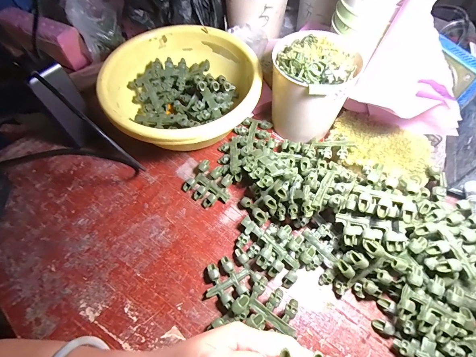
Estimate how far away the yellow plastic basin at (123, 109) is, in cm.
40.3
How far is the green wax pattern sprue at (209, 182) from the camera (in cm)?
37.1
